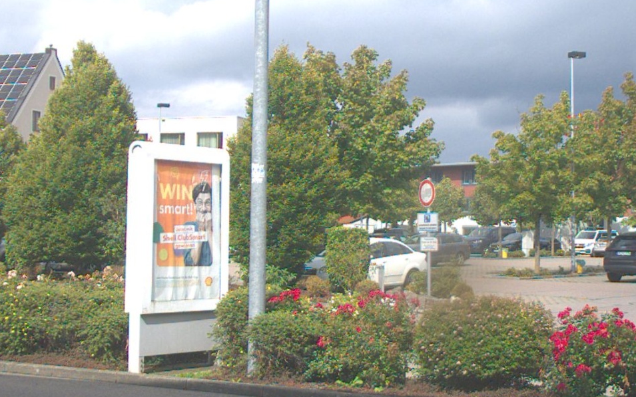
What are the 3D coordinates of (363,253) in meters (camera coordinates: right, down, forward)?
(1.08, 1.22, 25.11)

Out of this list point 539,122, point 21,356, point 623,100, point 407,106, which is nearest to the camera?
point 21,356

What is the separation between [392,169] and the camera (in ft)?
101

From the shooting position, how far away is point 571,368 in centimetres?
933

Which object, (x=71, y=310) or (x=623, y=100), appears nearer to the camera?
(x=71, y=310)

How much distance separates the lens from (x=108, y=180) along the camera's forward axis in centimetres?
3215

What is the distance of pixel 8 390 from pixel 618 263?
90.4ft

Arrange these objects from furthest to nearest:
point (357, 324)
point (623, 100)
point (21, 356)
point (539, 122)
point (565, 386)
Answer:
point (623, 100) > point (539, 122) > point (21, 356) > point (357, 324) > point (565, 386)

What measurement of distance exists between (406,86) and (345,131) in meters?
3.31

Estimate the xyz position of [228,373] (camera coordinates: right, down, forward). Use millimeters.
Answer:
(-1064, 1980, 12740)

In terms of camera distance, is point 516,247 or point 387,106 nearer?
point 387,106

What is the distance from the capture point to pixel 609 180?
43339 mm

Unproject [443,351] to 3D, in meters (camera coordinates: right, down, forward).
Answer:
(1.21, 1.41, 10.33)

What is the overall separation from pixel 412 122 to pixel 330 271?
5.82m

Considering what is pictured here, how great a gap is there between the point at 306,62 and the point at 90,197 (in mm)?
8627

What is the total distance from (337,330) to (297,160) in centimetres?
1489

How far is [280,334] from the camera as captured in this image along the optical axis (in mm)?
11418

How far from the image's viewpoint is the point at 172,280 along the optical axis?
13257 mm

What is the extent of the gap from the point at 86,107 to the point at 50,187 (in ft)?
8.67

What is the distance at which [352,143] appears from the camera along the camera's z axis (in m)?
30.7

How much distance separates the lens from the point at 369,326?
430 inches

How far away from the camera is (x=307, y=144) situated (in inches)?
1047

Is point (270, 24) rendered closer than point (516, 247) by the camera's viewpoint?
Yes
